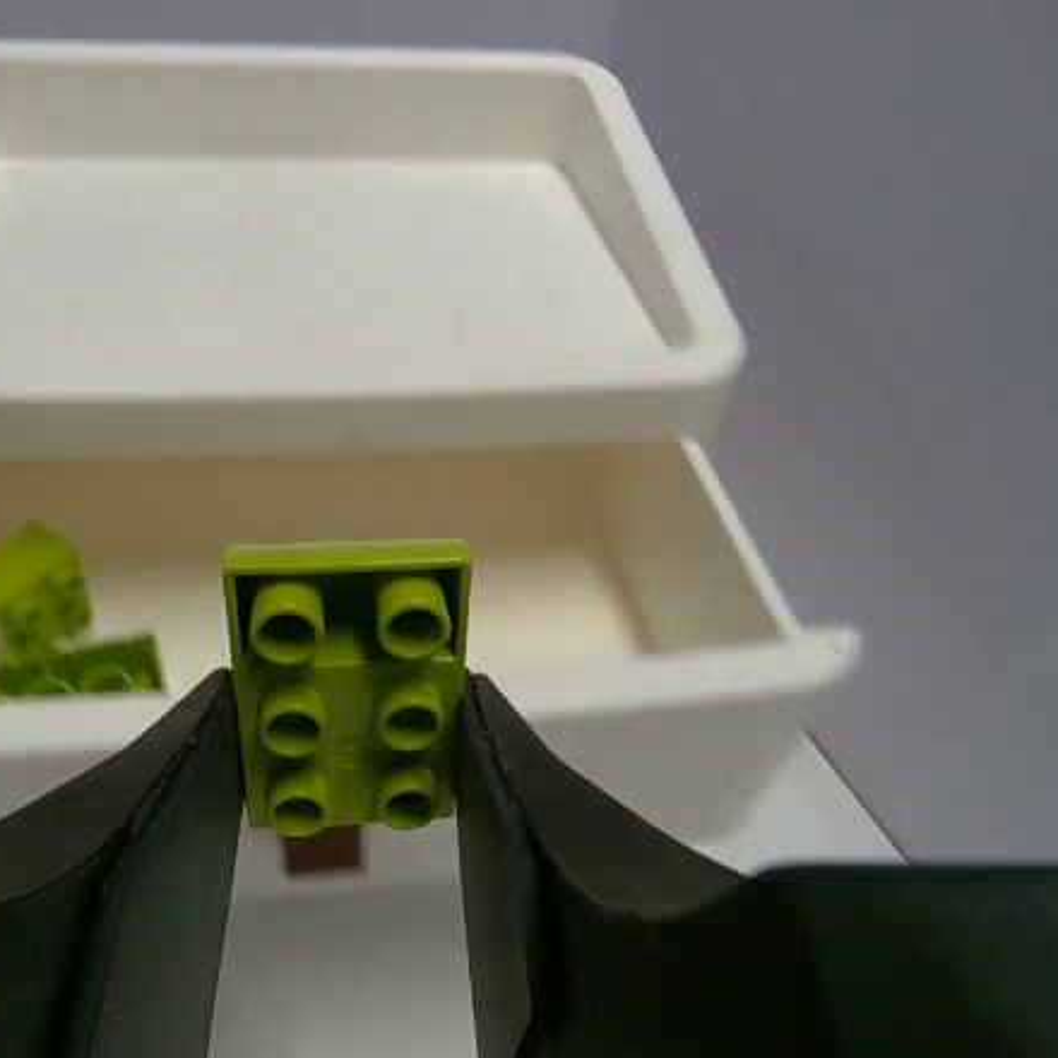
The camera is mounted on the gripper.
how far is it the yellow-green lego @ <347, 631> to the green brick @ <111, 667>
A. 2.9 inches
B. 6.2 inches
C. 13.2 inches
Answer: B. 6.2 inches
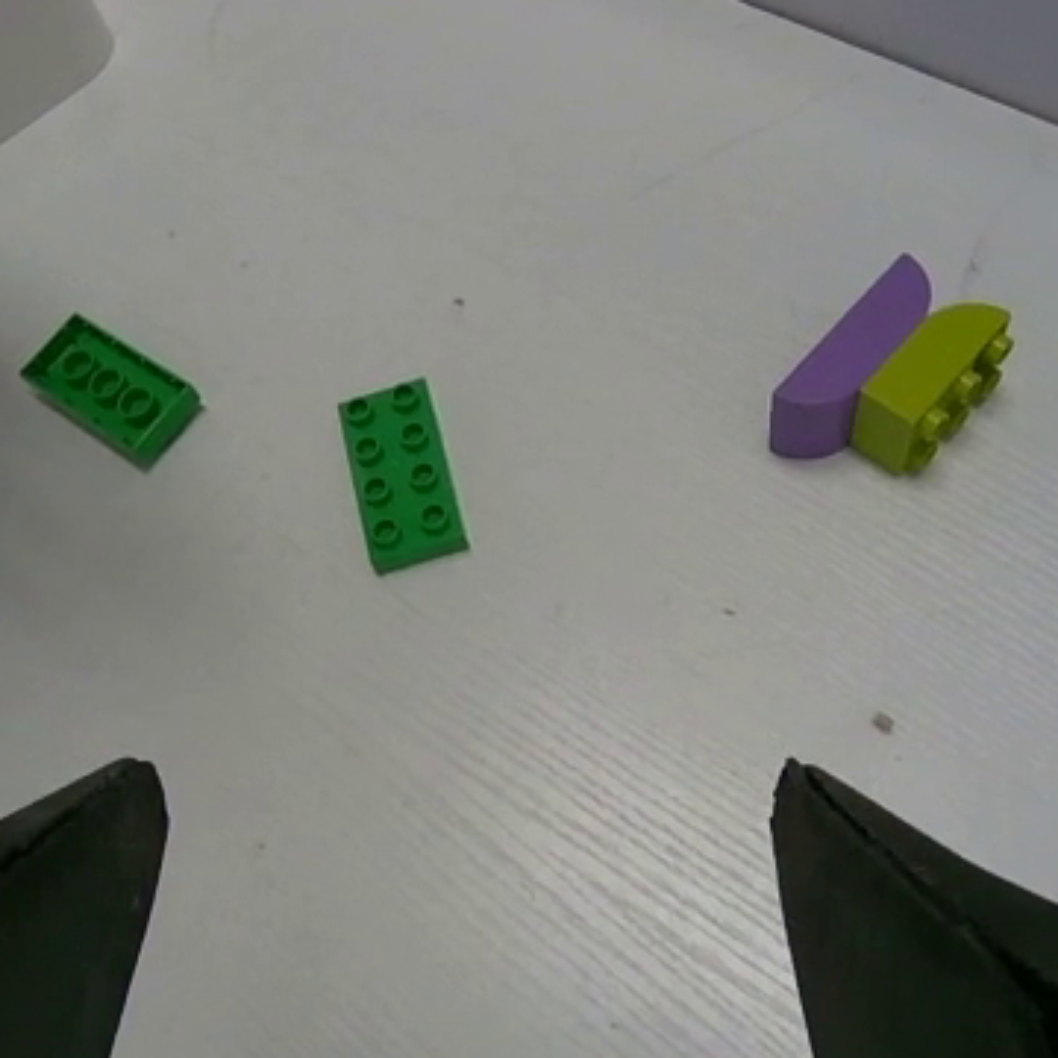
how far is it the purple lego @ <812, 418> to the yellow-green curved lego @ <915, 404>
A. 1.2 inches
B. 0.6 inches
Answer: A. 1.2 inches
